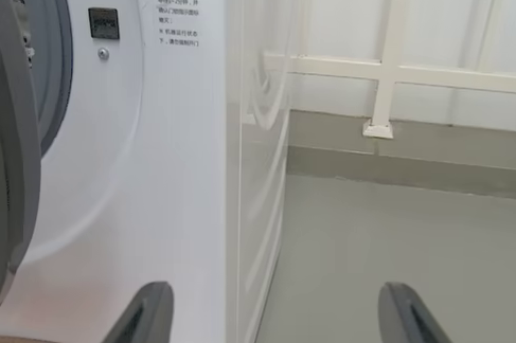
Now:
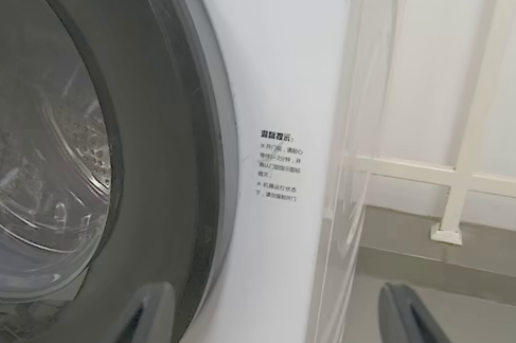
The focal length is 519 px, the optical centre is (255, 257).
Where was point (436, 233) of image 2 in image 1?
[367, 129]
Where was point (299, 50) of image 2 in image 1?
out of view
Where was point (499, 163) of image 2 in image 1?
[425, 55]
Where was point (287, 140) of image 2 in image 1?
out of view
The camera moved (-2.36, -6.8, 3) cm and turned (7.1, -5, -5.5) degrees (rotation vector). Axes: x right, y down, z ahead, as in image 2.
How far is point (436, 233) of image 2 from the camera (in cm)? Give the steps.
In image 1: (367, 129)
Lens distortion: small
Without the rotation = (367, 129) rotated by (-7.1, 5, 5.5) degrees = (421, 207)
Shift in y = 207 − 233 = -26 px
Pixels from centre = 207 − 257 = -50 px
Depth = (focal length × move down − pixels from centre × move ahead) ÷ shift = (519 × (-6.8) − (-50) × 3) ÷ (-26) = (-3529.2 − (-150)) ÷ (-26) = -3379.2 ÷ (-26) = 130.0 cm
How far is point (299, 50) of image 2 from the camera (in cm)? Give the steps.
In image 1: out of view, so can't triangulate
Depth by eye ≈ 32.4 cm
